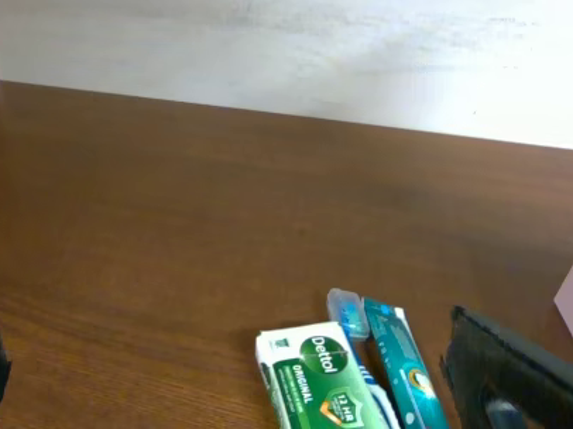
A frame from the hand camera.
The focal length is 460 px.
Poking the teal toothpaste box at column 418, row 402 so it moves toward the image's vertical centre line: left or right side?
A: right
B: left
A
Is a right pan the correct fix for the teal toothpaste box at column 418, row 402 being off-centre?
A: yes
B: no
A
